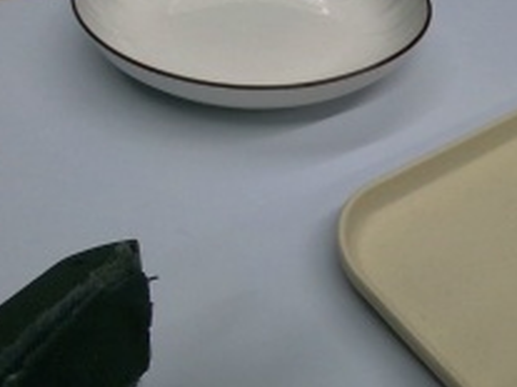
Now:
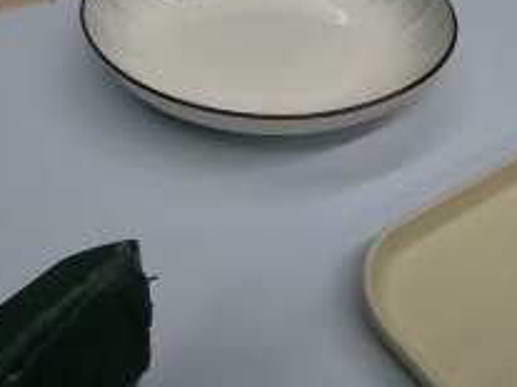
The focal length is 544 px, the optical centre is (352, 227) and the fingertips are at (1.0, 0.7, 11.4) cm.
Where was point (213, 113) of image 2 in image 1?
[199, 83]
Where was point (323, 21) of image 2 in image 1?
[305, 9]
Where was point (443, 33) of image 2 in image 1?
[418, 15]
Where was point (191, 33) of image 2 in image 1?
[178, 18]
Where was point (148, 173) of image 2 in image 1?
[138, 147]
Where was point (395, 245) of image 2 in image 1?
[367, 208]
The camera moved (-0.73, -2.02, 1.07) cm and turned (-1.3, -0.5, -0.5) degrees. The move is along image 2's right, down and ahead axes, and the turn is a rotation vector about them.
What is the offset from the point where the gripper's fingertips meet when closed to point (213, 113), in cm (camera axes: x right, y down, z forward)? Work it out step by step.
Match in image 1: (199, 83)
Lens distortion: small
Corrected for the turn = (199, 83) rotated by (1.3, 0.5, 0.5) degrees = (204, 69)
Disparity in y = 69 - 113 = -44 px
Pixels from centre = 69 - 227 = -158 px
Depth = (focal length * move down - pixels from centre * move ahead) / disparity = (544 * (-2.02) - (-158) * 1.07) / (-44) = (-1098.88 - (-169.06)) / (-44) = -929.82 / (-44) = 21.1 cm
Right of the camera = (x - centre x) * depth / focal length = (213 - 352) * 21.1 / 544 = -5.4 cm
Down from the camera = (y - centre y) * depth / focal length = (113 - 227) * 21.1 / 544 = -4.4 cm
Offset = (right, down, depth) - fingertips = (-5.4, -4.4, 21.1) - (1.0, 0.7, 11.4) = (-6.4, -5.1, 9.7) cm
Would closing now pinch that exact spot? no
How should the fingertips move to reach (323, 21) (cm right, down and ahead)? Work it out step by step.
Match in image 1: (305, 9)
Lens distortion: small
Corrected for the turn = (305, 9) rotated by (1.3, 0.5, 0.5) degrees = (311, -6)
Disparity in y = -6 - 21 = -27 px
Pixels from centre = -6 - 227 = -233 px
Depth = (focal length * move down - pixels from centre * move ahead) / disparity = (544 * (-2.02) - (-233) * 1.07) / (-27) = (-1098.88 - (-249.31)) / (-27) = -849.57 / (-27) = 31.5 cm
Right of the camera = (x - centre x) * depth / focal length = (323 - 352) * 31.5 / 544 = -1.7 cm
Down from the camera = (y - centre y) * depth / focal length = (21 - 227) * 31.5 / 544 = -11.9 cm
Offset = (right, down, depth) - fingertips = (-1.7, -11.9, 31.5) - (1.0, 0.7, 11.4) = (-2.7, -12.6, 20.1) cm
Would closing now pinch that exact spot? no
